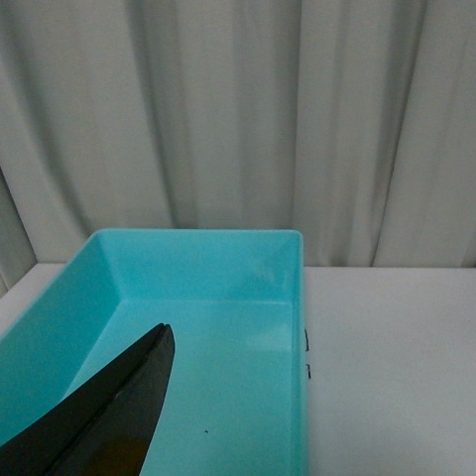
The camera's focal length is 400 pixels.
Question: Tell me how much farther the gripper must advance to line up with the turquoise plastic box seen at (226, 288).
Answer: The turquoise plastic box seen at (226, 288): 327 mm.

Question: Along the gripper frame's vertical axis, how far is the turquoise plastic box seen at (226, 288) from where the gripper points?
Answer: For the arm to point straight at the turquoise plastic box seen at (226, 288), its up/down shift in the gripper frame is 228 mm down.

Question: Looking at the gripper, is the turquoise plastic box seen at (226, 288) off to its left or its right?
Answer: It's left for the turquoise plastic box seen at (226, 288).

